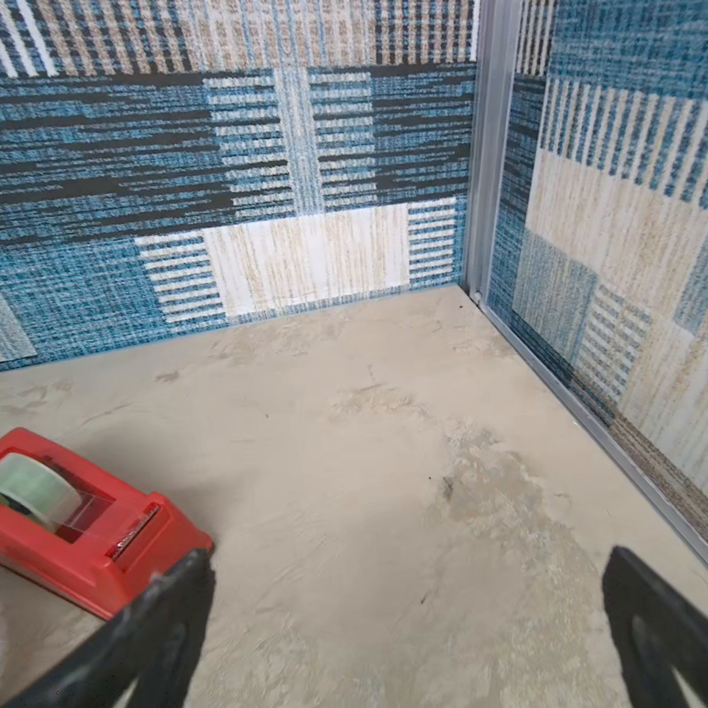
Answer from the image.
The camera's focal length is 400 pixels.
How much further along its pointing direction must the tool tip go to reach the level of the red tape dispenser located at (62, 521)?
Close to 10.8 centimeters.
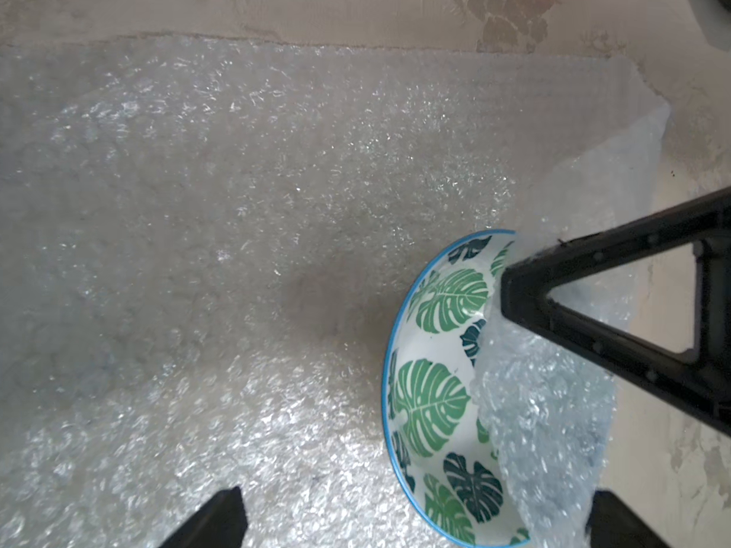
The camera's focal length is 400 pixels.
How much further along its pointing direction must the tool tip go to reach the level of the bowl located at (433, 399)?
Close to 8.5 centimeters.
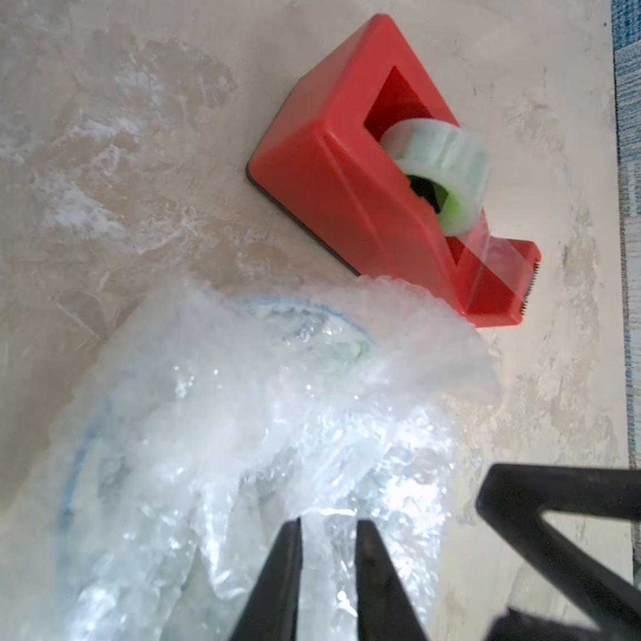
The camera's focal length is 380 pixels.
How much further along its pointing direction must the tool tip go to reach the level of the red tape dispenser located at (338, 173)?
Close to 8.4 centimeters.
